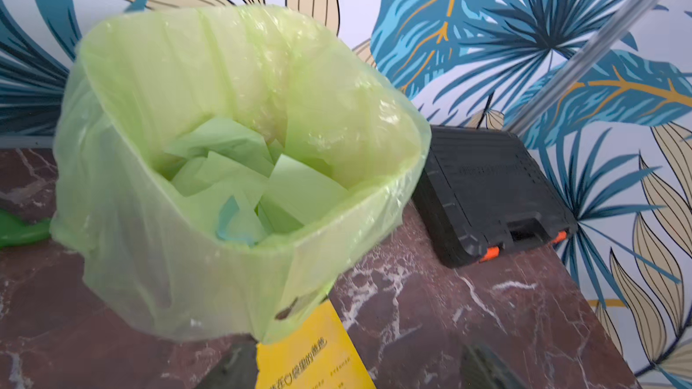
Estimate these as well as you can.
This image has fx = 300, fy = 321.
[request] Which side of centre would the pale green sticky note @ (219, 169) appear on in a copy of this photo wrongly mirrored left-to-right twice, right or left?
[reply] Left.
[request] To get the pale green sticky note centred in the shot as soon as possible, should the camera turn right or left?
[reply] Left.
